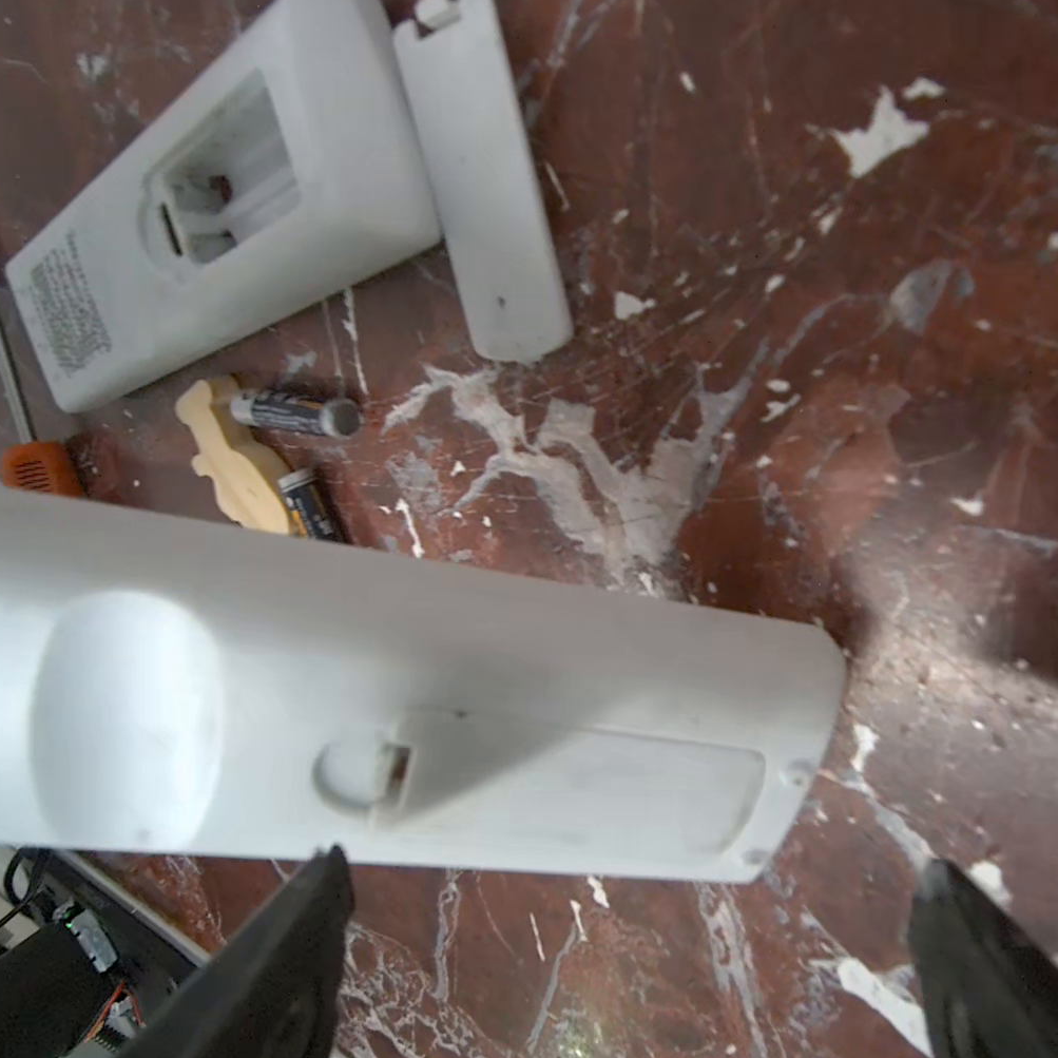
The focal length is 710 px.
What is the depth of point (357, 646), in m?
0.095
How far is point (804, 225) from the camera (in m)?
0.115
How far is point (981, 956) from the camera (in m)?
0.073
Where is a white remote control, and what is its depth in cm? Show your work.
Position in the image: (289, 711)
Edges: (189, 855), (244, 531)
Size in the image = √((244 − 189)² + (855 − 531)²) = 329 px
Physical size ≈ 4.4 cm
Depth = focal length × physical size / size in the image = 710 × 4.4 / 329 = 9.5 cm
